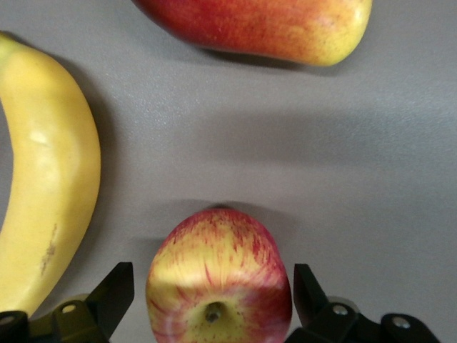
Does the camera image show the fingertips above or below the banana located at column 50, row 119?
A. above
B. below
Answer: B.
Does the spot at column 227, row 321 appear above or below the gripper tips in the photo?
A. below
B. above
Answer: A.
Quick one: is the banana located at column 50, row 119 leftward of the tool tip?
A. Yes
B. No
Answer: A.
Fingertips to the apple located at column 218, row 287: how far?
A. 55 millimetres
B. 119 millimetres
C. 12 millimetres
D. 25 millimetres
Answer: A.
